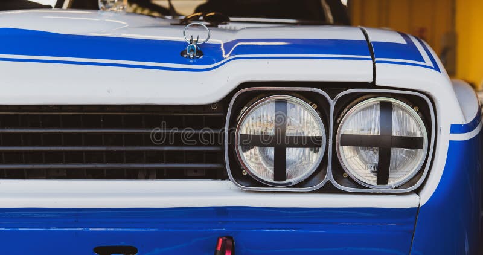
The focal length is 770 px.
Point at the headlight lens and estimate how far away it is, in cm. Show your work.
Position in the image: (381, 143)
Edge pixels: (340, 124), (424, 161)
Span in pixels = √((424 − 340)² + (161 − 124)²) = 92 px
Physical span ≈ 14.6 cm
Depth = focal length × physical span / span in pixels = 770 × 14.6 / 92 = 122.2 cm
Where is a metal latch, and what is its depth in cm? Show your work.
Position in the image: (194, 43)
Edge pixels: (190, 58), (199, 23)
Span in pixels = √((199 − 190)² + (58 − 23)²) = 36 px
Physical span ≈ 6.0 cm
Depth = focal length × physical span / span in pixels = 770 × 6.0 / 36 = 128.3 cm
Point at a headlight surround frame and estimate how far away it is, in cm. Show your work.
Position in the image: (331, 124)
Edge pixels: (226, 142), (436, 133)
Span in pixels = √((436 − 226)² + (142 − 133)²) = 210 px
Physical span ≈ 33.8 cm
Depth = focal length × physical span / span in pixels = 770 × 33.8 / 210 = 123.9 cm
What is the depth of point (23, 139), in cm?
130.8
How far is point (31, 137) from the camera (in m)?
1.305
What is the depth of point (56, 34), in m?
1.302
